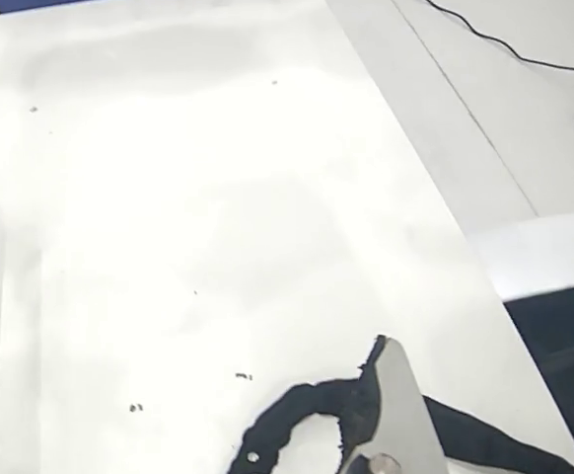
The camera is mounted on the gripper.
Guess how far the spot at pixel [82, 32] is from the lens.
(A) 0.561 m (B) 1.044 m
A

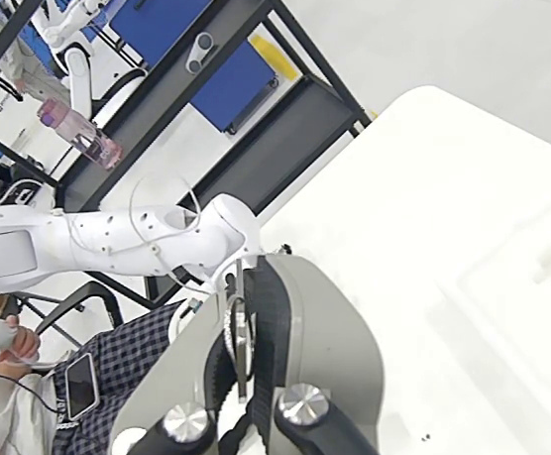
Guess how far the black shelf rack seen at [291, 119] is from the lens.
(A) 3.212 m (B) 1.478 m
B

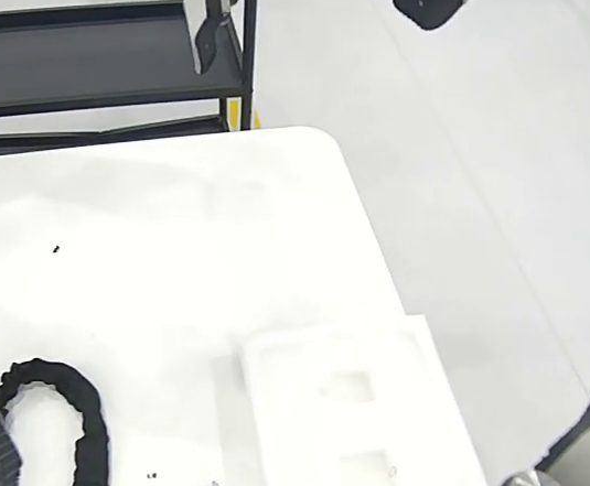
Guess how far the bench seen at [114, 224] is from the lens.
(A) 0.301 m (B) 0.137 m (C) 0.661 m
C

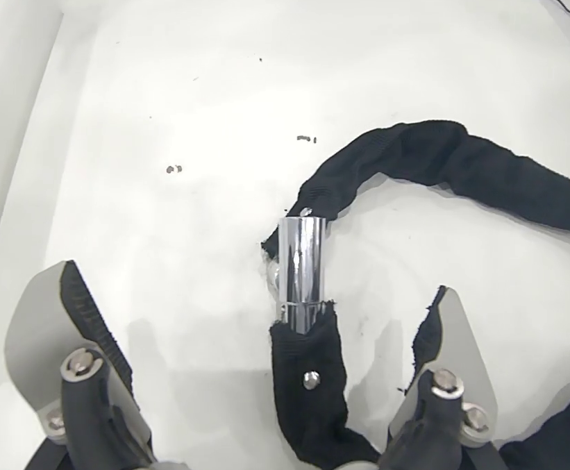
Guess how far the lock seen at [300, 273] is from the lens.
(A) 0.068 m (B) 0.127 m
B

